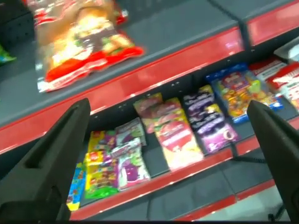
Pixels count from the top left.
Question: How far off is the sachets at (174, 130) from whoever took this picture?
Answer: That's 67.7 cm.

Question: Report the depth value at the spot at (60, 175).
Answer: 8.5 cm.

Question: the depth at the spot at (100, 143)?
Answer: 75.8 cm.

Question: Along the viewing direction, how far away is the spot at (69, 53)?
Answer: Somewhere near 33.4 cm.

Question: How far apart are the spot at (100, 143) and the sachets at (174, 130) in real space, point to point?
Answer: 27.8 cm

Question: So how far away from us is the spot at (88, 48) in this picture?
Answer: I'd estimate 33.1 cm.

